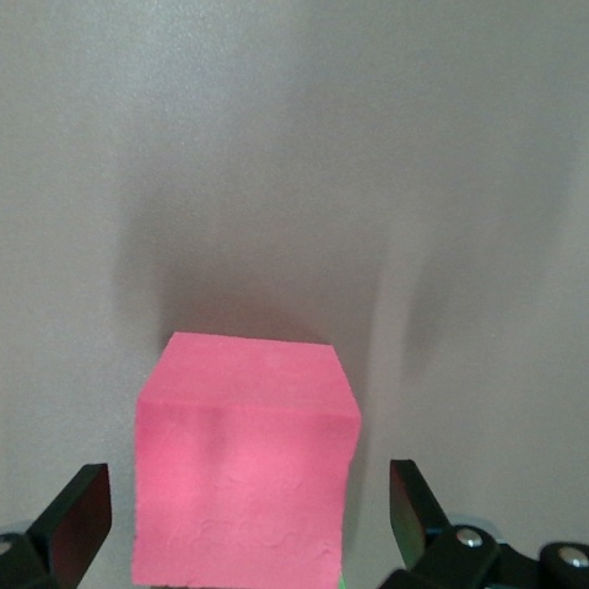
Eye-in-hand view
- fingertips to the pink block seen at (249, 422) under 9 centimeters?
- Yep.
